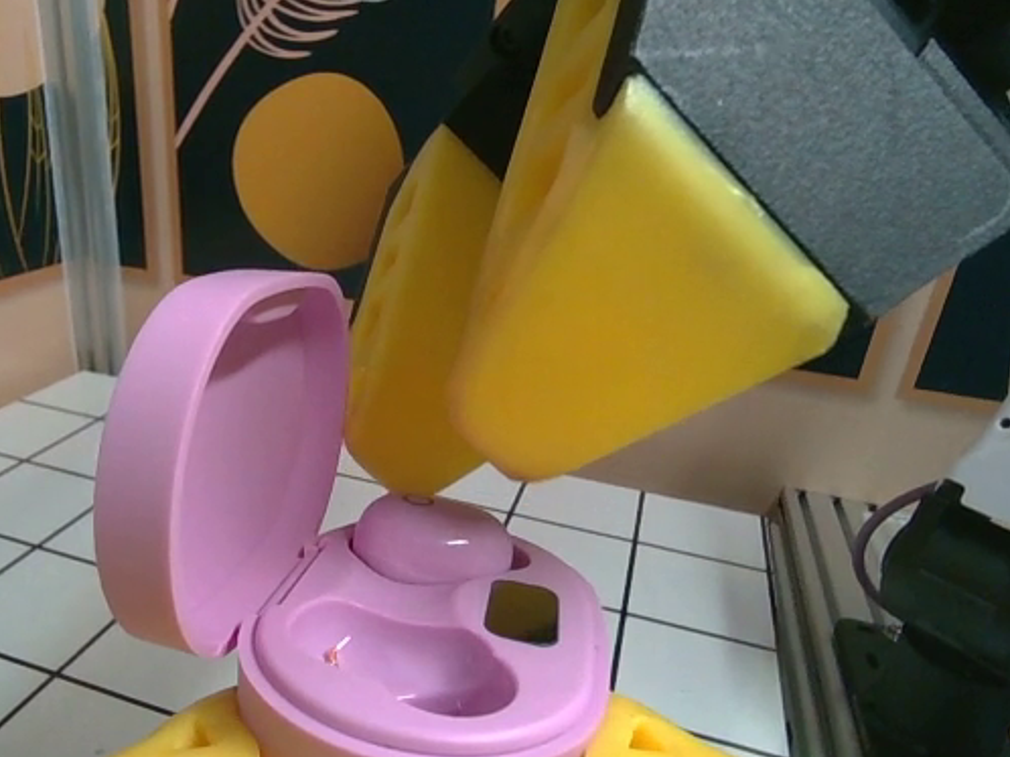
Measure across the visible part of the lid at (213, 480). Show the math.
Physical size ~ 3.8 cm
Opposite edges: (180, 646), (255, 272)
Apparent size = sqrt((255 - 180)**2 + (646 - 272)**2) = 381 px
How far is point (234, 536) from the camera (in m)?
0.10
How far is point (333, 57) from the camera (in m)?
0.72
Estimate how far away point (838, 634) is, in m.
0.53
